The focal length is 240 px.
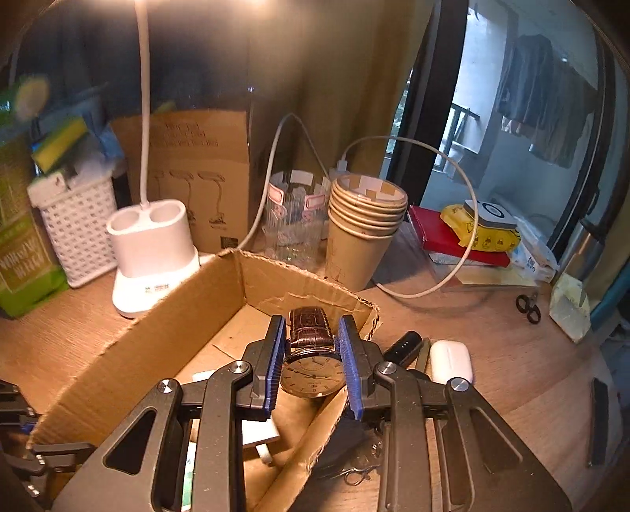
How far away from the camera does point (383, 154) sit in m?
0.327

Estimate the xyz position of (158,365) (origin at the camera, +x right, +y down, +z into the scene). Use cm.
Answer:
(-11.2, 7.9, 14.0)

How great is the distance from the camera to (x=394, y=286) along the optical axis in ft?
0.921

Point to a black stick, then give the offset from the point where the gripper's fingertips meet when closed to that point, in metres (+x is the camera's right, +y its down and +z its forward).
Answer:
(404, 347), offset (0.081, 0.043, 0.066)

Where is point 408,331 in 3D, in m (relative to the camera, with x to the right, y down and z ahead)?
(0.100, 0.076, 0.231)

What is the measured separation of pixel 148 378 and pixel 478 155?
7.817 feet

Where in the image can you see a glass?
[293, 221]

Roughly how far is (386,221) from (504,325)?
0.765 feet

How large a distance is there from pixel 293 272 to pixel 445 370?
0.523 ft

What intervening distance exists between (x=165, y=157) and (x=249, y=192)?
0.326 feet

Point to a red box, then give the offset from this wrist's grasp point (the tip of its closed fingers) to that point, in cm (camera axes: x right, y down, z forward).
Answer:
(453,236), offset (21.4, -6.9, 19.5)

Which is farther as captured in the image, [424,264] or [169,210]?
[424,264]

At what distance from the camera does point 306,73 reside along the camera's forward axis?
10.10 inches

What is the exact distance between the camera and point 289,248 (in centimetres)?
23.9

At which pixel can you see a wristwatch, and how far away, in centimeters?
(313, 374), 10.5 centimeters

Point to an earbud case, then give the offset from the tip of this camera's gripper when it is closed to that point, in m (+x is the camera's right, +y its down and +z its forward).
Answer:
(451,360), offset (0.127, 0.058, 0.052)

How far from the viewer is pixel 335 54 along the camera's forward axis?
0.235m

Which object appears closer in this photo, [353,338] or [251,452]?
[353,338]

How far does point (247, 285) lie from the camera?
212 millimetres

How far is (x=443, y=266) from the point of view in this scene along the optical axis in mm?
317

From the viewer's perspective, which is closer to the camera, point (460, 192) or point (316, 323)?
point (316, 323)

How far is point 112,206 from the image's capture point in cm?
19.4
